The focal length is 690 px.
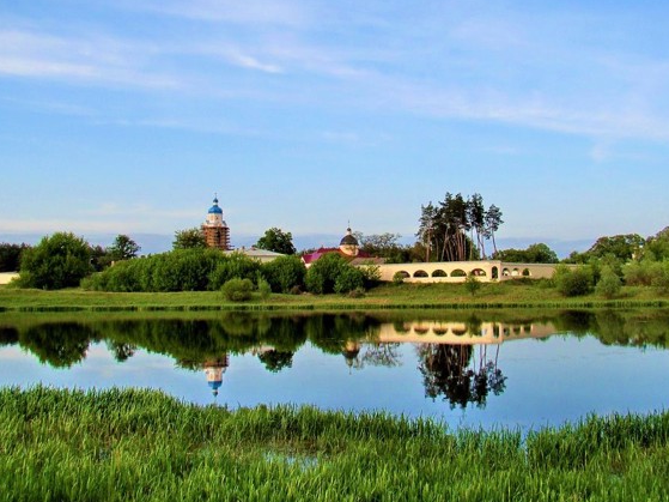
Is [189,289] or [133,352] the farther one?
[189,289]

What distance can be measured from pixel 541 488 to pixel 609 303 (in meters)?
49.7

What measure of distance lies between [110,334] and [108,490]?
29.6m

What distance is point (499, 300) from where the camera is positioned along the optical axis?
192ft

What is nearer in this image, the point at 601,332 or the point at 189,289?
the point at 601,332

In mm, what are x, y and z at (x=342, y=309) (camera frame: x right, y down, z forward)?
(686, 4850, 56999)

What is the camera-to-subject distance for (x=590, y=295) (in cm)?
5891

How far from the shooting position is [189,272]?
69.5m

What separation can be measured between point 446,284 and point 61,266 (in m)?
40.4

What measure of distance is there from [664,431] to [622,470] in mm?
2413

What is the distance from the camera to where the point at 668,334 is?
3113 cm

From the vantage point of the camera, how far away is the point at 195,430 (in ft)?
38.6

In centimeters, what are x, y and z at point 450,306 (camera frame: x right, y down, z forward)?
(940, 447, 5616)

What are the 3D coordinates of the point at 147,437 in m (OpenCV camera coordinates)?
(-2.98, 2.98, 10.94)

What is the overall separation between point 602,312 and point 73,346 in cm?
3454

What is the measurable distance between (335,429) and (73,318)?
4059cm

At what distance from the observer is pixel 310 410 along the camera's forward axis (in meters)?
12.5

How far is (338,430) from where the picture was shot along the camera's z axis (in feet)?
38.0

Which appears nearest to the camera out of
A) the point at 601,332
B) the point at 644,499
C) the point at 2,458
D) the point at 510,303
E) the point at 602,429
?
the point at 644,499

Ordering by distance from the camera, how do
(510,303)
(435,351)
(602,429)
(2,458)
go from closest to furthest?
(2,458)
(602,429)
(435,351)
(510,303)

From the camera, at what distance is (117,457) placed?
8.87 m

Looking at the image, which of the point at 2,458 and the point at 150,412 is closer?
the point at 2,458

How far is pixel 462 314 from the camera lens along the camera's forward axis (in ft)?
159
